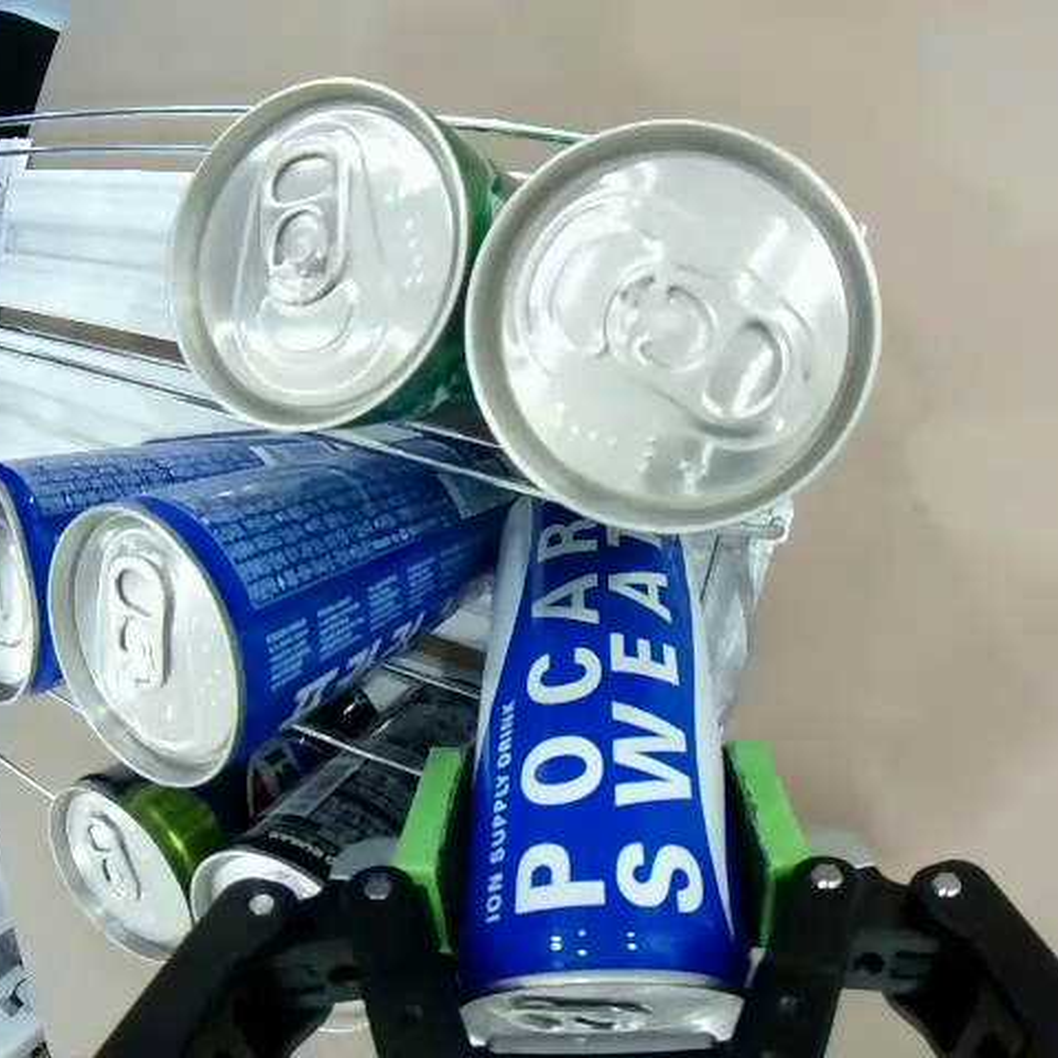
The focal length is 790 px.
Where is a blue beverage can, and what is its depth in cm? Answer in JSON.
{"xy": [596, 909], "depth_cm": 10.2}
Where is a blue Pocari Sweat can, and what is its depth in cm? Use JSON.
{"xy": [219, 605], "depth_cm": 10.9}
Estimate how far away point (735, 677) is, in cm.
24.2
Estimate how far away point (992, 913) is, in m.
0.095
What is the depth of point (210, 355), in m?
0.107
